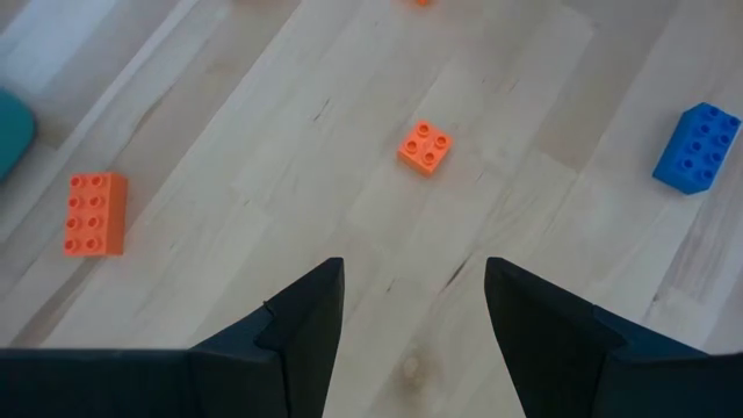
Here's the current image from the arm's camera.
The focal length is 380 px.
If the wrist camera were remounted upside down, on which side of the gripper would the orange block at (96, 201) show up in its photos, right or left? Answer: right
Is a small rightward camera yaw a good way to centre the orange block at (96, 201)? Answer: no
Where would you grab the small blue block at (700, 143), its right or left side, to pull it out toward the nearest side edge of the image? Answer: right
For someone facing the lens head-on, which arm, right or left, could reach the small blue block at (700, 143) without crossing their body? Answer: left
